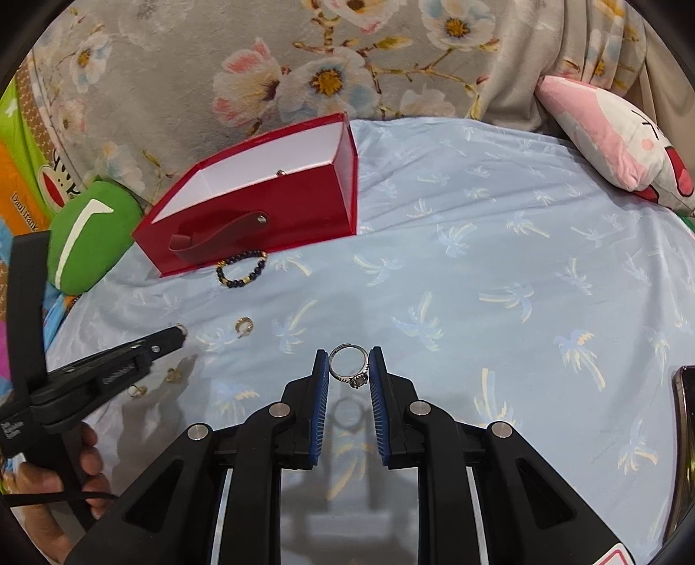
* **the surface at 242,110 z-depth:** 46.3 centimetres
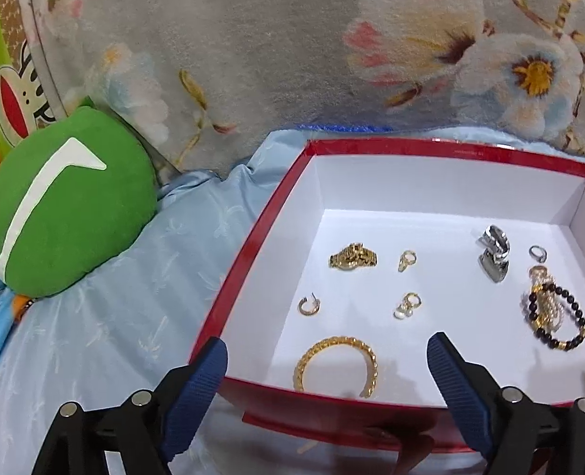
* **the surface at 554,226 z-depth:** 23.3 centimetres
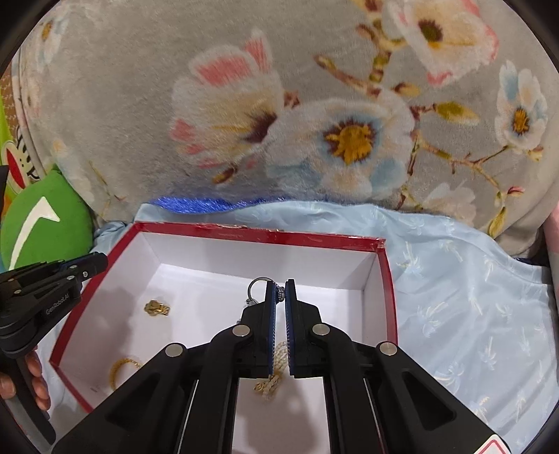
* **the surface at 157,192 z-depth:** 36.9 centimetres
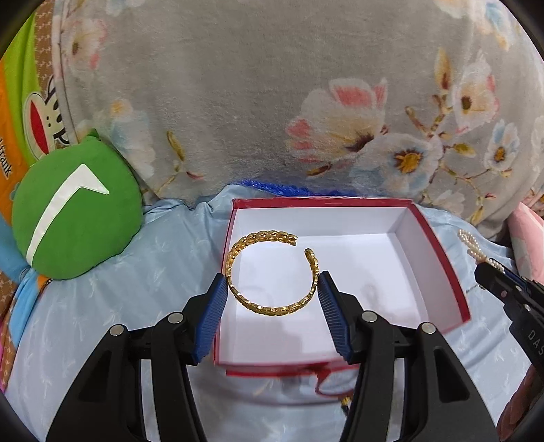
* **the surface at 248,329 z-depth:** 26.7 centimetres
